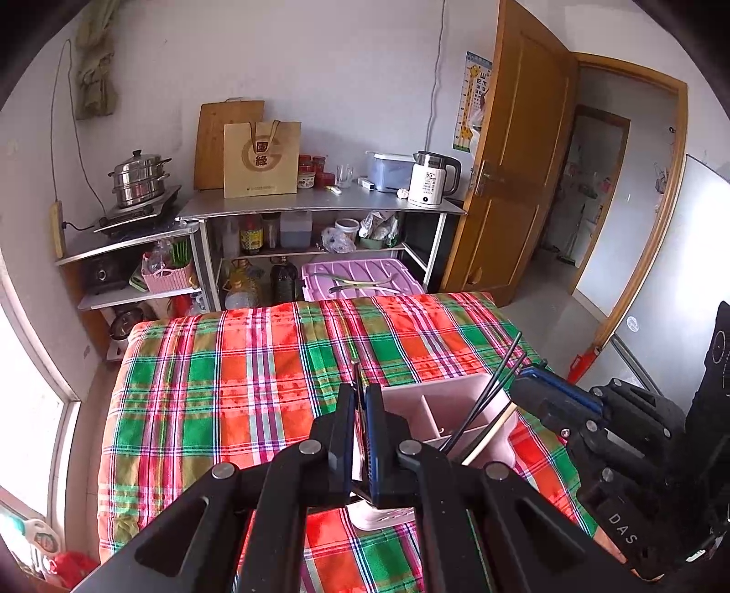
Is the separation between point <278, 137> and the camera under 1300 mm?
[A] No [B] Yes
[B] Yes
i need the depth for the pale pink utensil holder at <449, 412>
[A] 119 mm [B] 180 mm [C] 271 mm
[C] 271 mm
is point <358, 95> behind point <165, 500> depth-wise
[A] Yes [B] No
[A] Yes
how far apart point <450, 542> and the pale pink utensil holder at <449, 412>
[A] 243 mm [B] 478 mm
[A] 243 mm
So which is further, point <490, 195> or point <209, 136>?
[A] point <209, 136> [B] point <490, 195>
[B] point <490, 195>
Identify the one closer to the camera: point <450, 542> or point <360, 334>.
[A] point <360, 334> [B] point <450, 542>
[B] point <450, 542>
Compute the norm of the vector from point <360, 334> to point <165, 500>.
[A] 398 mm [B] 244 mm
[A] 398 mm
